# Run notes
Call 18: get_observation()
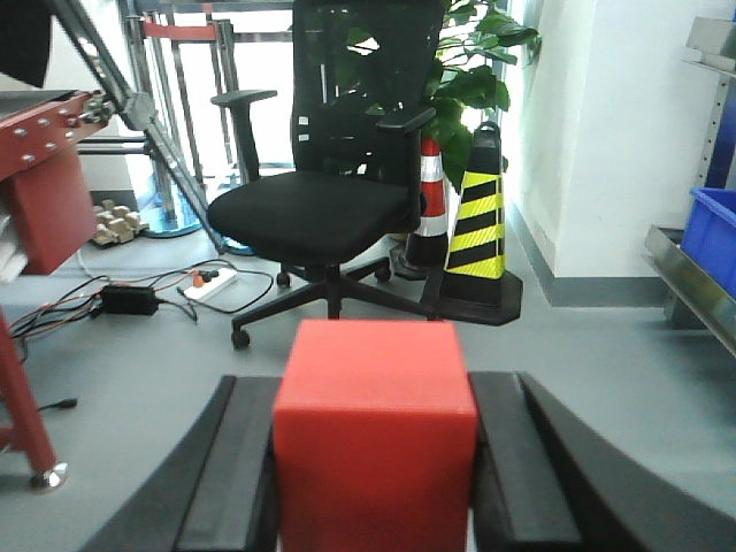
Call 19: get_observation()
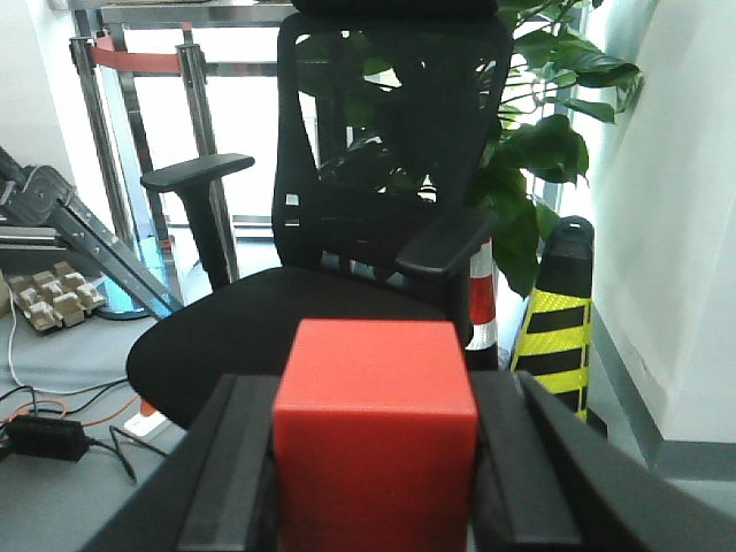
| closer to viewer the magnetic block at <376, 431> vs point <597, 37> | The magnetic block at <376, 431>. |
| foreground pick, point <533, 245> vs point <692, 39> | Point <692, 39>. |
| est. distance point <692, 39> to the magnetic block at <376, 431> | 1.24 m. |
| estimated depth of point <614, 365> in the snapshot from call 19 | 1.47 m. |
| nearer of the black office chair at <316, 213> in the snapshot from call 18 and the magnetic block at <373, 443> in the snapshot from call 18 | The magnetic block. |
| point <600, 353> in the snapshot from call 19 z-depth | 1.57 m. |
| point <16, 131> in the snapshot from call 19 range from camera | 1.81 m. |
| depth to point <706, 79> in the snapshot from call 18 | 1.49 m. |
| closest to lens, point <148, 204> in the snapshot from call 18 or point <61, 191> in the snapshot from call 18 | Point <61, 191> in the snapshot from call 18. |
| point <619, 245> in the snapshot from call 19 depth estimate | 1.45 m. |
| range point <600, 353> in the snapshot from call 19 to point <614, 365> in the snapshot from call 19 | 0.09 m. |
